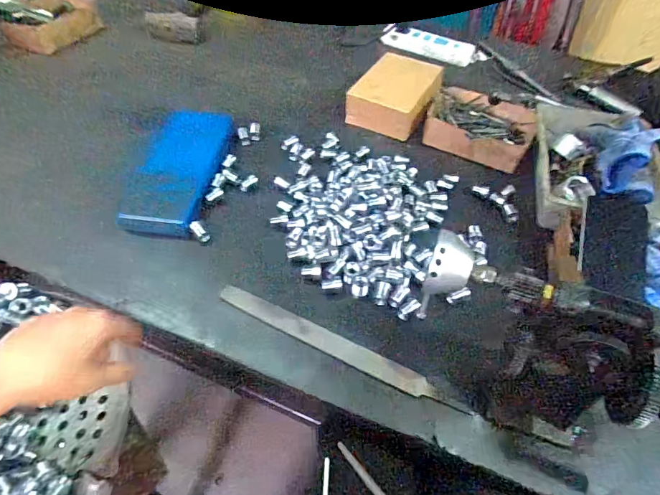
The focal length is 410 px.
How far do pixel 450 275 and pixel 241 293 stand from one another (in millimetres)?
279

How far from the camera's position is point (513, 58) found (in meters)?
0.910

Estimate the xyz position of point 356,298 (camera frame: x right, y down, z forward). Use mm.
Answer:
(32, 61, 487)

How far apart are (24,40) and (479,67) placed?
90.7cm

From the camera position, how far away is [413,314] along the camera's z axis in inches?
18.49

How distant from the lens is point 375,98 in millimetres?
693

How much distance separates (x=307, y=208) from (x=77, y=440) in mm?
365

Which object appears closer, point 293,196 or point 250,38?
point 293,196

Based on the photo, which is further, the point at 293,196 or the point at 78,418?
the point at 293,196

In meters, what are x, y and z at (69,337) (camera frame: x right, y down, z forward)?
(-0.198, 0.069, 0.323)

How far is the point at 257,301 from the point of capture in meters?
0.493

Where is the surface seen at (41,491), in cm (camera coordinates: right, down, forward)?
(-25.7, 21.8, 37.8)

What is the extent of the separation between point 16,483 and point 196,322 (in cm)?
20.5

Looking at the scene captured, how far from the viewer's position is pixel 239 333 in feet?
1.537

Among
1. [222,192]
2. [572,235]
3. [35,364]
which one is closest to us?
[35,364]

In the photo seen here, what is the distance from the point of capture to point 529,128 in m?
0.673

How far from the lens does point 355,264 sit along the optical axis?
0.504 metres

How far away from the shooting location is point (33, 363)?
0.298 m

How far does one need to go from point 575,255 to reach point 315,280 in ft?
1.072

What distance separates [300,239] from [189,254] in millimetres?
141

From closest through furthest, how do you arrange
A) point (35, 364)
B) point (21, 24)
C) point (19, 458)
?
point (35, 364) < point (19, 458) < point (21, 24)

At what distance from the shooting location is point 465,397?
16.51 inches

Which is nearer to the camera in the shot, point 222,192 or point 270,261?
point 270,261
